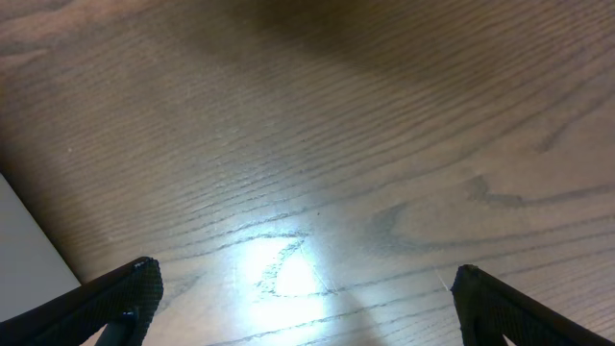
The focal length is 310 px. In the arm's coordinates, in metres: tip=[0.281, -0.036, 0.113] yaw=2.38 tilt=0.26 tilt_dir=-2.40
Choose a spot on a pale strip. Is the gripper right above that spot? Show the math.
Pale strip: at (23, 259)
Where the gripper would land: (301, 190)
Gap right in the picture ≈ -0.177 m
Gap up in the picture ≈ -0.039 m
Picture right, in the arm's axes = (cos(yaw), sin(yaw)) = (cos(2.38), sin(2.38)) = (-0.724, 0.690)
Picture up, in the arm's axes = (-sin(yaw), cos(yaw)) = (-0.690, -0.724)
Move = gap right × picture right + gap up × picture up = -0.177 × (-0.724, 0.690) + (-0.039) × (-0.690, -0.724) = (0.155, -0.094) m
New position = tip + move = (0.281, -0.036) + (0.155, -0.094) = (0.436, -0.130) m
Length of the move = √(0.155² + (-0.094)²) = 0.181 m
Lined up (within 0.02 m)? 0.181 ≥ 0.02, so no
